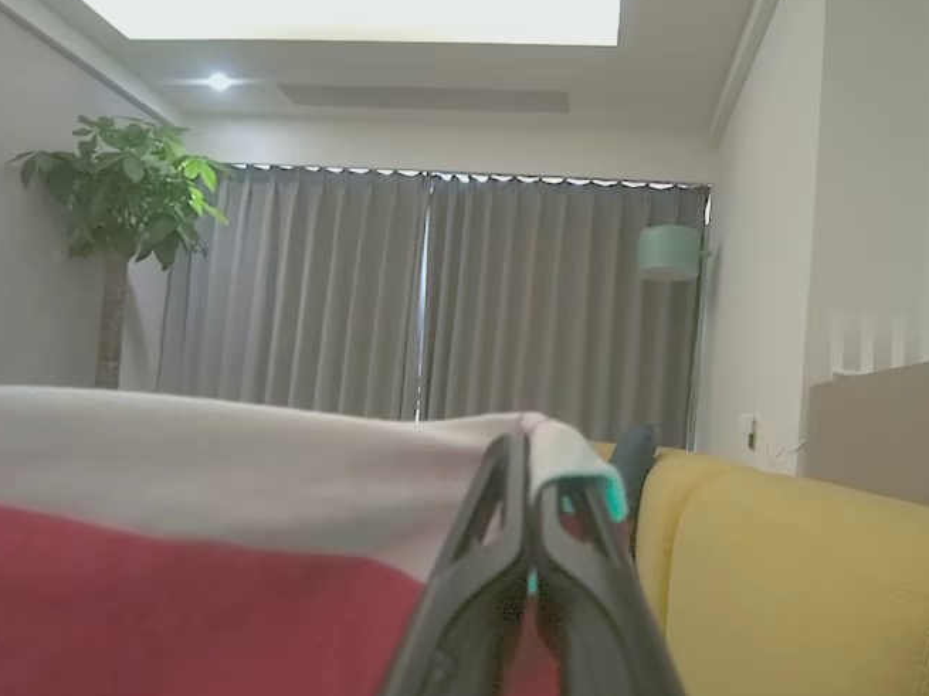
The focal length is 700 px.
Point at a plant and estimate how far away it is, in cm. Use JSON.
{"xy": [132, 187], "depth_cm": 313.6}
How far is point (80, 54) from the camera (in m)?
3.16
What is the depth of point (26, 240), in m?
3.00
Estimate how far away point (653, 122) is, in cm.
371.6
